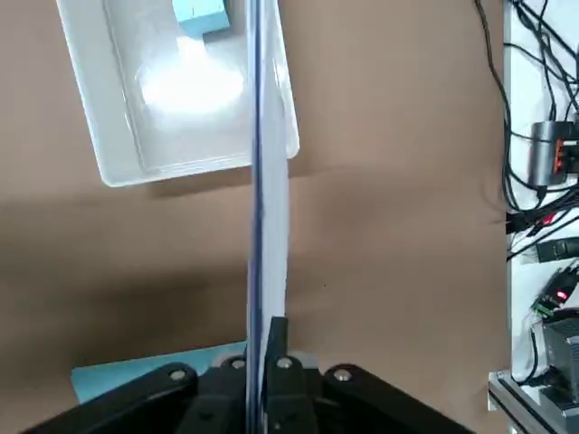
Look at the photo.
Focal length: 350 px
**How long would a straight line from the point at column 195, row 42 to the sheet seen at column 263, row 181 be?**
roughly 454mm

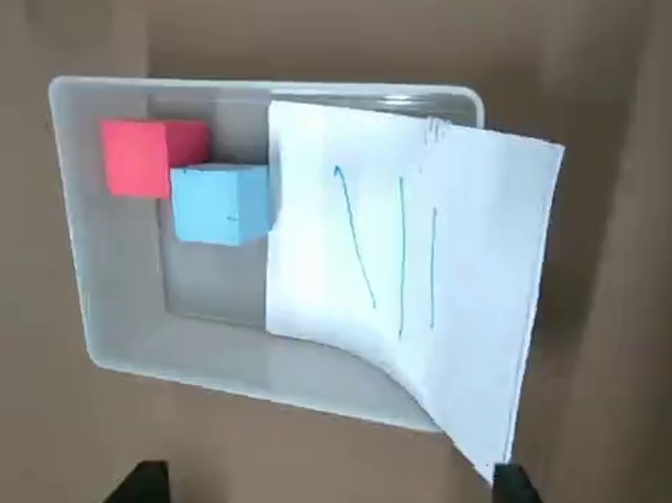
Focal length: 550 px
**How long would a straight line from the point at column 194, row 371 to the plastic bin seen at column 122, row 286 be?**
roughly 111mm

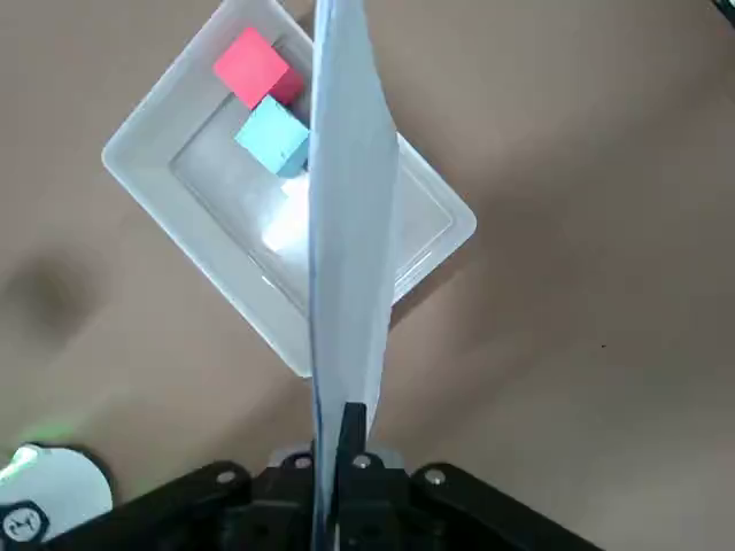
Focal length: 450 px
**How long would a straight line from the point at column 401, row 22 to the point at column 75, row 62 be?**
roughly 409mm

